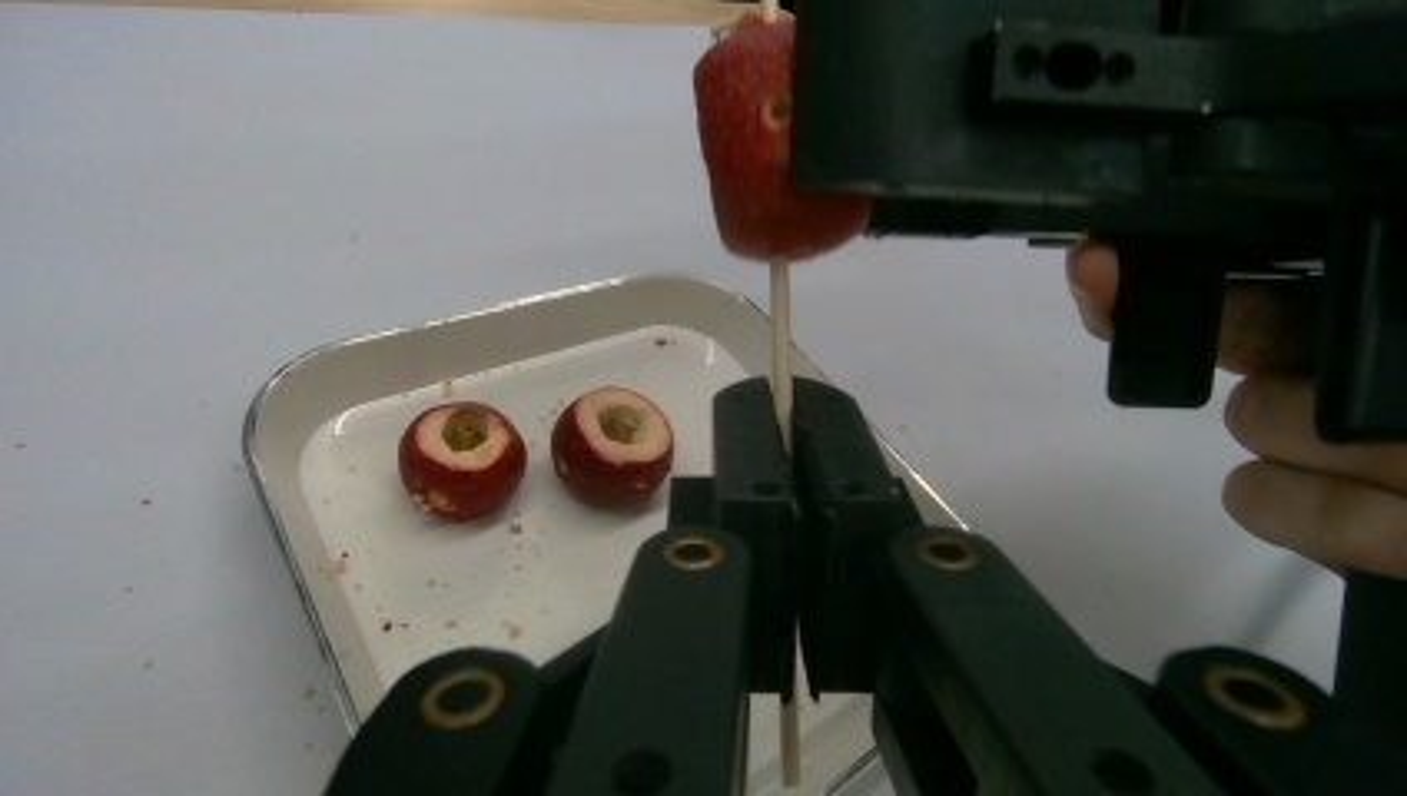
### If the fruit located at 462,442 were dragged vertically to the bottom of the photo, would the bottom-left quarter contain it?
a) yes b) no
a

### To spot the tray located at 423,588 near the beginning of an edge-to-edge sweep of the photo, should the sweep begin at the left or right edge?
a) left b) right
a

